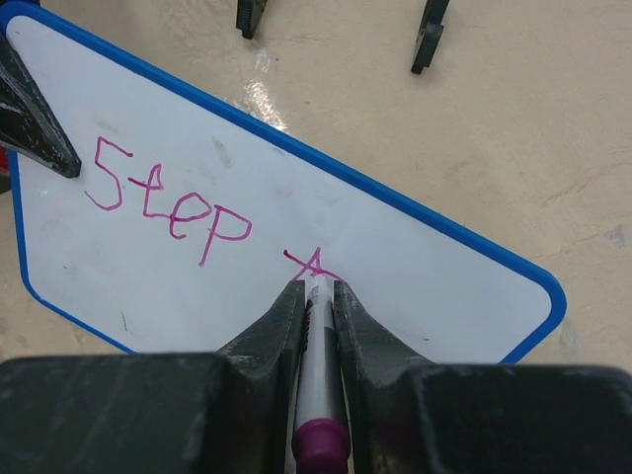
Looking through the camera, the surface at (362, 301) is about one hundred ninety-nine millimetres away.
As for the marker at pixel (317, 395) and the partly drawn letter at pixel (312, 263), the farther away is the partly drawn letter.
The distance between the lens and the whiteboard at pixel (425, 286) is one hundred eighty-five millimetres.
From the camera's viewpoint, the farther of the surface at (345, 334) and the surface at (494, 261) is the surface at (494, 261).
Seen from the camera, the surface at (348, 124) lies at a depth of three hundred twenty-two millimetres.
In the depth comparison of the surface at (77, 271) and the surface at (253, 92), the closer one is the surface at (77, 271).
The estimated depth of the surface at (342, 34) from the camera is three hundred thirty-six millimetres.
